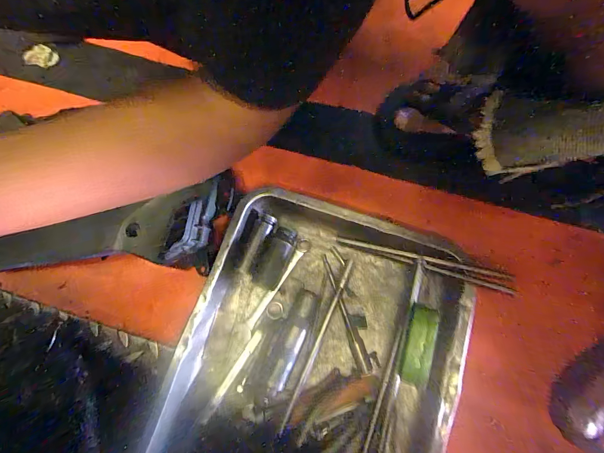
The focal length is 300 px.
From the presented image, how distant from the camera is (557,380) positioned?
34.9 cm

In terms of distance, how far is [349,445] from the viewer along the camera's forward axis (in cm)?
33.4

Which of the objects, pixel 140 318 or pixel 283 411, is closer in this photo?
pixel 283 411

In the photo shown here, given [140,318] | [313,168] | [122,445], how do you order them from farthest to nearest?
[313,168], [140,318], [122,445]

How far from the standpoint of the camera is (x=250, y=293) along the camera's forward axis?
391 mm

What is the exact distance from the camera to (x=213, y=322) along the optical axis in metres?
0.372

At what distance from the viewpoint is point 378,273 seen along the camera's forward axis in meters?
0.392

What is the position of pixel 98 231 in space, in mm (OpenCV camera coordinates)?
(-245, 6, 365)

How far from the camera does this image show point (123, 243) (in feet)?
1.219

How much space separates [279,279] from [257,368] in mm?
108

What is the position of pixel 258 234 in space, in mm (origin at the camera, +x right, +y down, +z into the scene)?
(-55, 10, 381)

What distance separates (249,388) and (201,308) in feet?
0.363

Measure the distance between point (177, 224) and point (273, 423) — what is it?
253mm

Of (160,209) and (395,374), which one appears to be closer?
(395,374)

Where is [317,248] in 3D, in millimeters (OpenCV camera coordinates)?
(21, 29, 401)

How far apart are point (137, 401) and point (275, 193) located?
11.60 inches

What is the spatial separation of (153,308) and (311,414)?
9.50 inches

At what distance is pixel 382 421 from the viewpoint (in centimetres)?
33.2

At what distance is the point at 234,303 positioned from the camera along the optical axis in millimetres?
384

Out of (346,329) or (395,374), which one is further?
(346,329)

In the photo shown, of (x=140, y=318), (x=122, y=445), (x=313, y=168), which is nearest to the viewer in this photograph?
(x=122, y=445)

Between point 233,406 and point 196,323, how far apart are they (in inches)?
4.28

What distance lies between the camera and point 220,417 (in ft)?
1.151
